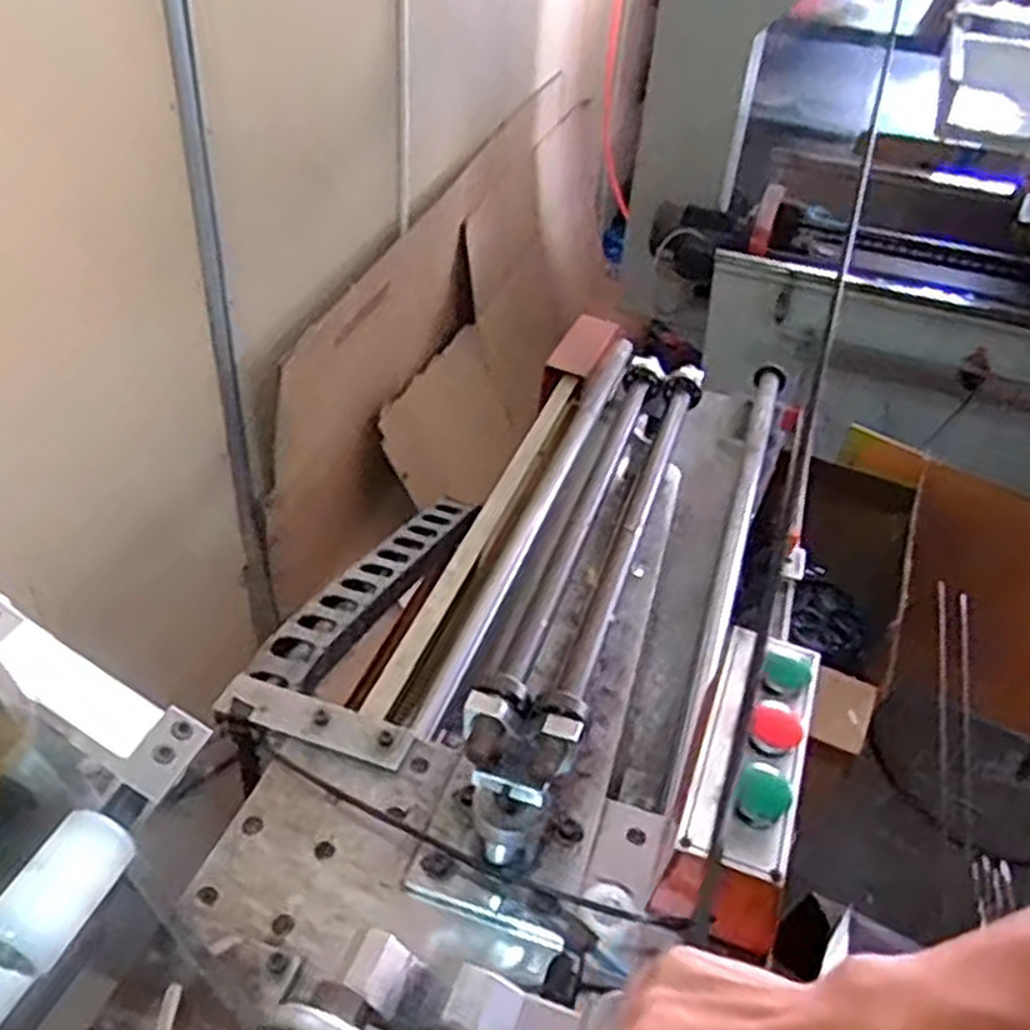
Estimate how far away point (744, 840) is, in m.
0.63
